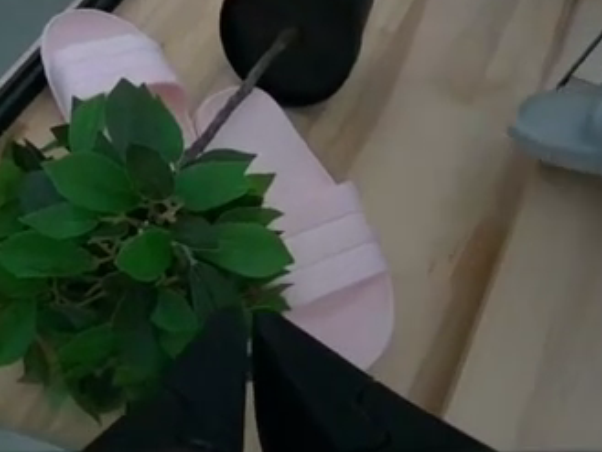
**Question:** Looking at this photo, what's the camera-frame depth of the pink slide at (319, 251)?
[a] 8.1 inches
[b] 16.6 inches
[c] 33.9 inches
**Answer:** b

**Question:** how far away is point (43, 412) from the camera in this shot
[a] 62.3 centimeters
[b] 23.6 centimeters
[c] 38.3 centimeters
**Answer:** c

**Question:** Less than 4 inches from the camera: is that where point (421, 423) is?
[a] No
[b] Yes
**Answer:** b

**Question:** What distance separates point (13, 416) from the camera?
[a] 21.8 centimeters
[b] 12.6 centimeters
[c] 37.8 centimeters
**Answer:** c

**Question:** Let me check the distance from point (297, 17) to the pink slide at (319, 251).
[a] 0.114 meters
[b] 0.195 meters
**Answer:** b

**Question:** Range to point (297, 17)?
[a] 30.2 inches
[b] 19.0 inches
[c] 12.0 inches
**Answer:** b

